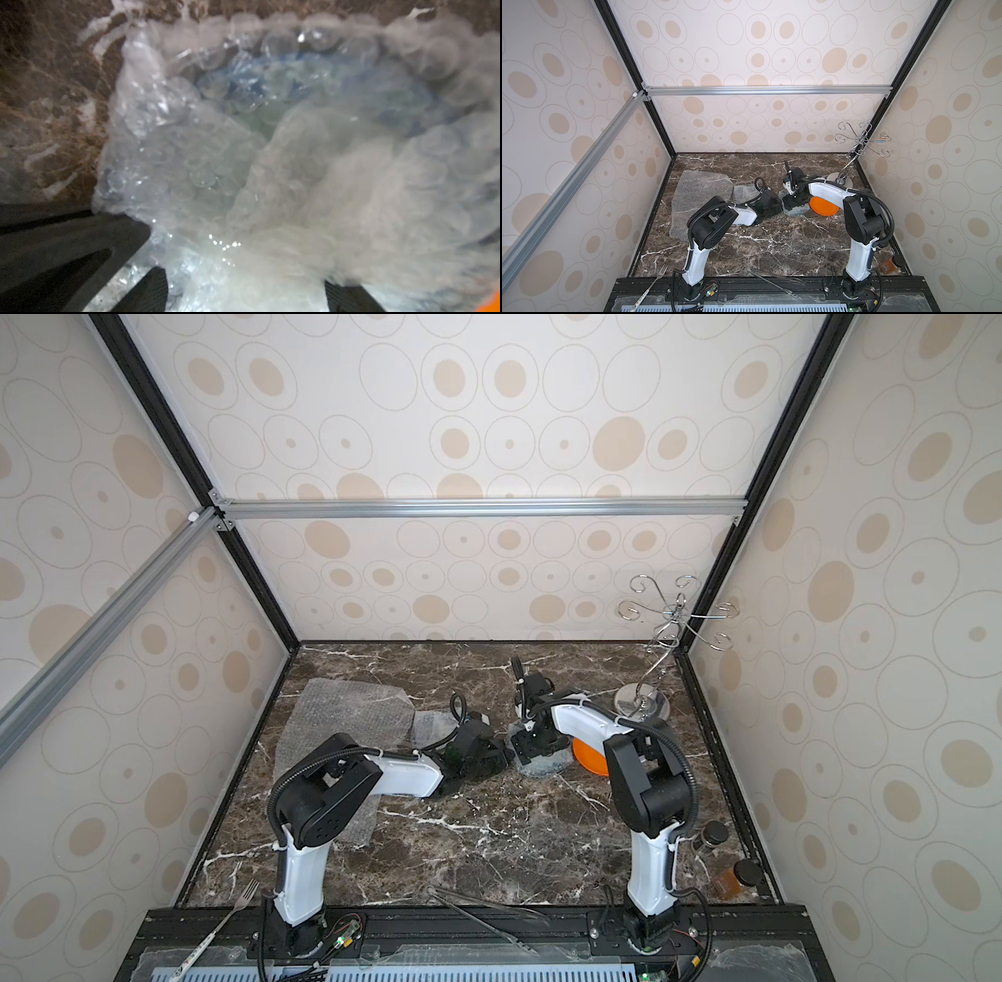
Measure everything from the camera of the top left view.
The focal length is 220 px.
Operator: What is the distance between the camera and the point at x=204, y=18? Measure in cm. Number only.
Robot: 9.4
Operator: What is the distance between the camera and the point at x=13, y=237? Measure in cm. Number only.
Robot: 6.3
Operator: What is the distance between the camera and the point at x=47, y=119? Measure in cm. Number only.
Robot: 10.5
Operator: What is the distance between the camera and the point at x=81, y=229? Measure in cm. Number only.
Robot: 7.4
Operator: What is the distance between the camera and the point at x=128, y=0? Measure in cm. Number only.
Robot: 9.3
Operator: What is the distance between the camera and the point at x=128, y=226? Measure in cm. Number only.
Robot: 8.8
